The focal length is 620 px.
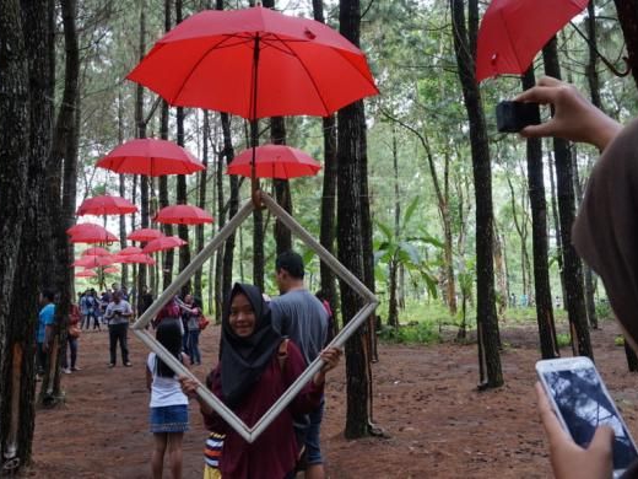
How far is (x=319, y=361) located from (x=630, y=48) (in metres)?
3.16

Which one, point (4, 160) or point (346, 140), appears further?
point (346, 140)

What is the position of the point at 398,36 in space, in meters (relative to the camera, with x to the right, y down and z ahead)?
(2.33, -5.96, 18.04)

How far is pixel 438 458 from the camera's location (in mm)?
6879

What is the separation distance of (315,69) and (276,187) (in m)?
8.80

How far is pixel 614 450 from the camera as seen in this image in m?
1.08

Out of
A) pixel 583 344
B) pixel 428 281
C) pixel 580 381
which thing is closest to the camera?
pixel 580 381

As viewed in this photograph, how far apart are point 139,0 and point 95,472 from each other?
1489cm

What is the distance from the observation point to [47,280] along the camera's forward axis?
568 inches

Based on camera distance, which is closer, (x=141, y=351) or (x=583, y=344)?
(x=583, y=344)

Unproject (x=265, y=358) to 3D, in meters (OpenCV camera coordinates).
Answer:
(-0.31, 0.69, 3.63)

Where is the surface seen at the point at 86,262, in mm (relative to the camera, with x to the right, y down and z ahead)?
(-9540, 934, 25874)

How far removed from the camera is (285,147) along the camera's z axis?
1012cm

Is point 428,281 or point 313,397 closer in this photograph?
point 313,397

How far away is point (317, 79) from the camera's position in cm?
458

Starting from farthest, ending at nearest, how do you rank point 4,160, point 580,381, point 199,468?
point 199,468
point 4,160
point 580,381

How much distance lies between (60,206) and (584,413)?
10.7m

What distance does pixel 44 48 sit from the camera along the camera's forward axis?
673cm

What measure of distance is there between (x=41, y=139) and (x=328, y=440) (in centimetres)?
498

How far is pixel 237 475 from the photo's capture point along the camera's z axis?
3.54 meters

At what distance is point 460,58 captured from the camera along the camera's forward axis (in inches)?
402

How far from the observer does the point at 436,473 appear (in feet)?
21.1

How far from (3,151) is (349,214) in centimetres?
387
